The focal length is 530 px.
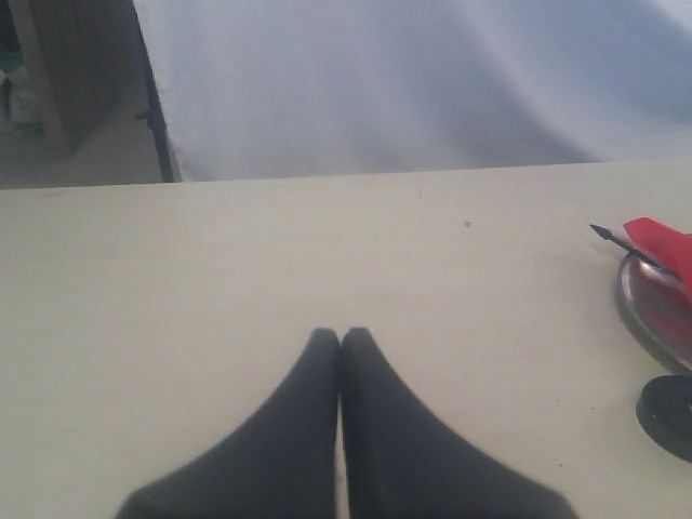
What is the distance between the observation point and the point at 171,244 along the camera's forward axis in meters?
0.543

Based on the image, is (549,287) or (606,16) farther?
(606,16)

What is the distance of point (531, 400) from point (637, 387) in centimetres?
7.6

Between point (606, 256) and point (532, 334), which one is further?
point (606, 256)

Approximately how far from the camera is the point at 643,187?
2.130 feet

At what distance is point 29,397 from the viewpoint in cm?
37.3

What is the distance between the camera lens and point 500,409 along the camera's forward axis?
1.168 feet

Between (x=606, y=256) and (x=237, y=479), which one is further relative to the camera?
(x=606, y=256)

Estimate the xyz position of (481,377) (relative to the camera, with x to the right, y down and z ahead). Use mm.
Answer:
(98, 101, 381)

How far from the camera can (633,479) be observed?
0.308 meters

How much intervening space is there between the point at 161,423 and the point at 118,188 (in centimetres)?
38.6

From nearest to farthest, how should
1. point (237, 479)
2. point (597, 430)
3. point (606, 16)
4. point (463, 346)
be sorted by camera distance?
1. point (237, 479)
2. point (597, 430)
3. point (463, 346)
4. point (606, 16)

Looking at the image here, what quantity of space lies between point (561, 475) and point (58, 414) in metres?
0.321

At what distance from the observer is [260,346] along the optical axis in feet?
1.348

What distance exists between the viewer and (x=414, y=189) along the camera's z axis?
648 mm

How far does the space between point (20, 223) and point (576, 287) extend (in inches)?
22.47

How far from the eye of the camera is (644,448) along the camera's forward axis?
1.072 ft

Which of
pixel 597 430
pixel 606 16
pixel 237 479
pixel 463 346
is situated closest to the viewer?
pixel 237 479

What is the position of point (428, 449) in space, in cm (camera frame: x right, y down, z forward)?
(1.1, 2.8, 7.1)

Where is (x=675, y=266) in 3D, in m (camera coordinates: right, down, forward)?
(0.271, 0.025, 0.439)

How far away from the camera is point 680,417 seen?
0.327 metres

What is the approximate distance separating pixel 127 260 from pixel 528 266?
385 mm

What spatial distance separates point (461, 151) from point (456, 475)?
878mm
